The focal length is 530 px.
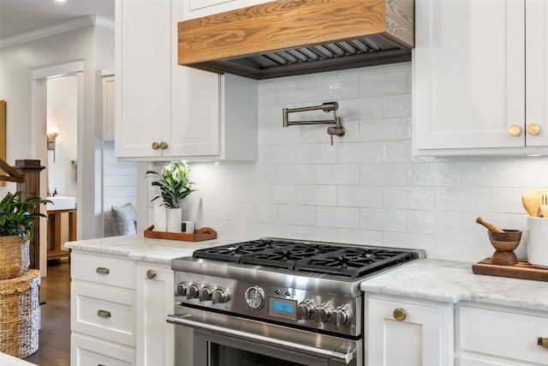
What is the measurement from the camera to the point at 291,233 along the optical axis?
9.45 feet

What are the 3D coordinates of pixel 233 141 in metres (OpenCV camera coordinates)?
(-0.22, -0.22, 2.80)

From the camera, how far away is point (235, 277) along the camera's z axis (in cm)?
218

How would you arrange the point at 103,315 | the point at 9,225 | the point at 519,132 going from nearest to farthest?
the point at 519,132
the point at 103,315
the point at 9,225

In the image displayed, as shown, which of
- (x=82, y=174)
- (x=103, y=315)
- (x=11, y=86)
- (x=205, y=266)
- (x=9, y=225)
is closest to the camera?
(x=205, y=266)

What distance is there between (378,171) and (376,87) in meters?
0.40

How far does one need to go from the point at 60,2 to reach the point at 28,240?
251cm

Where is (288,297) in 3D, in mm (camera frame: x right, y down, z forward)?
(54, 436, 2025)

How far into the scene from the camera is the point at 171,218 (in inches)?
123

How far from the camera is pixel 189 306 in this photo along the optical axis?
2.36m

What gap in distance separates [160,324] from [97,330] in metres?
0.53

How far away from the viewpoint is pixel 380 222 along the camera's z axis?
259 cm

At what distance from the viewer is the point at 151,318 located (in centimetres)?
255

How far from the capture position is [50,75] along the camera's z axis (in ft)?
19.9

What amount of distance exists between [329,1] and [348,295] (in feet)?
3.78

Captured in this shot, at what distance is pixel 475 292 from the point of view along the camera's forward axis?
5.71ft

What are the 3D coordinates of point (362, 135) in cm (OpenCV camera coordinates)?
(44, -23, 263)

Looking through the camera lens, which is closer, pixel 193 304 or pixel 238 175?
pixel 193 304

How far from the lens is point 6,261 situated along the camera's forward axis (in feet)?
11.9

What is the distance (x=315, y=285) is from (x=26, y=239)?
2.66 meters

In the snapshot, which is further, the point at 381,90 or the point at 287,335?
the point at 381,90

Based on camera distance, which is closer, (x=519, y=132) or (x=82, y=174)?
(x=519, y=132)

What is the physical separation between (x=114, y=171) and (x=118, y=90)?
2696mm
